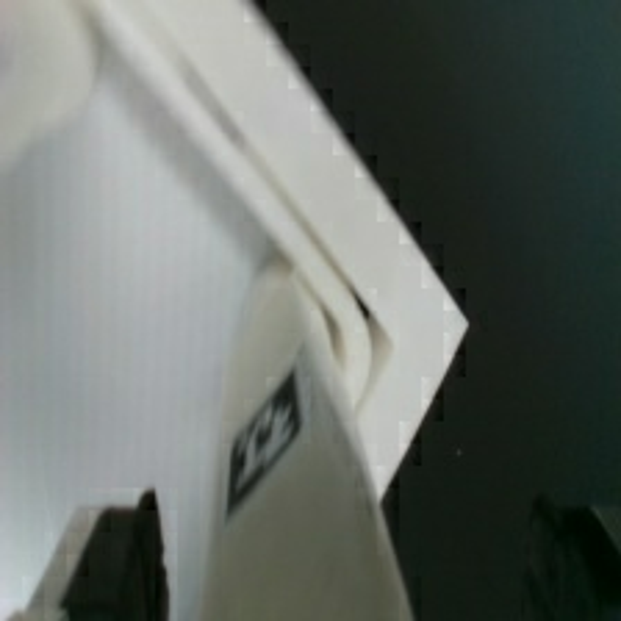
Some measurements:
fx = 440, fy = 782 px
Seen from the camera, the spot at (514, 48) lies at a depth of 18 cm.
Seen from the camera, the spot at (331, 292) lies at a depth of 15 cm.
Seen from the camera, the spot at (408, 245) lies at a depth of 15 cm.
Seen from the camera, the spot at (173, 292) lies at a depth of 17 cm.
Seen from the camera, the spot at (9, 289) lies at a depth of 16 cm.
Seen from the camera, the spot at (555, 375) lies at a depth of 20 cm.
